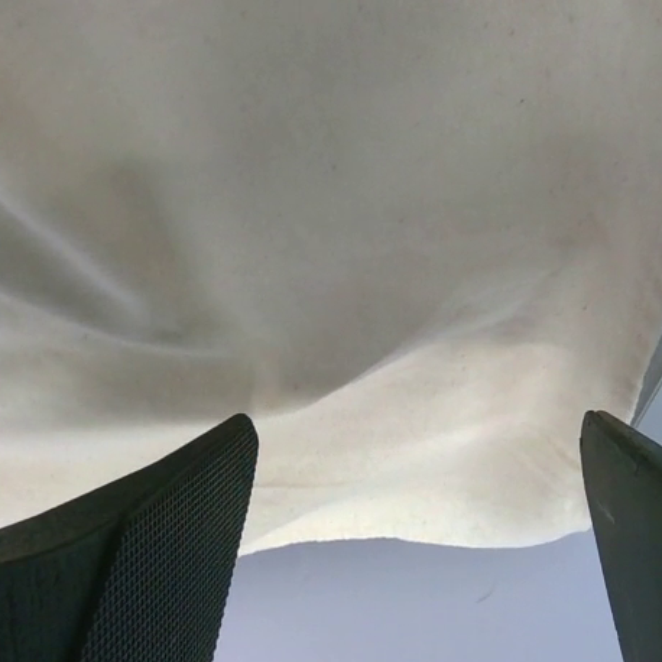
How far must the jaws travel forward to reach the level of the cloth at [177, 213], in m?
0.009m.
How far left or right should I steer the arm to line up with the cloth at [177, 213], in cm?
Left 4.4cm.
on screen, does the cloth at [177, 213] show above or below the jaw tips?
Above.
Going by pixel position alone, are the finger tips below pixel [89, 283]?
Yes.
